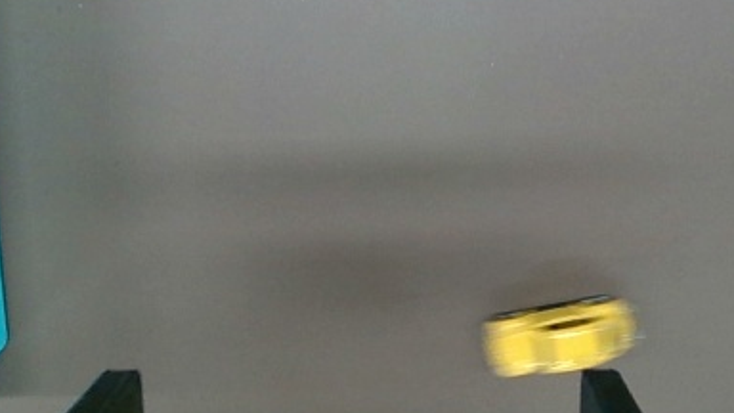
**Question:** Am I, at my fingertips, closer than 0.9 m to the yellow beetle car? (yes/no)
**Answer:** yes

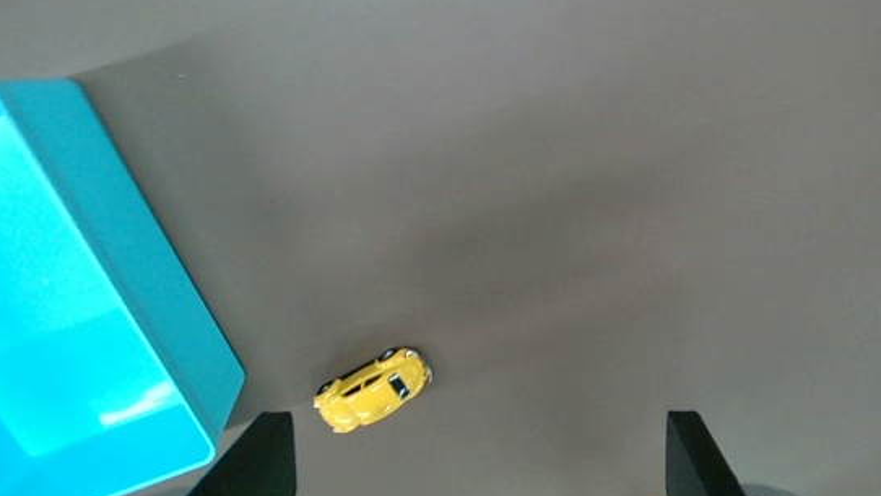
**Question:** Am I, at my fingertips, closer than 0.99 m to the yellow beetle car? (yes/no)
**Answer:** yes

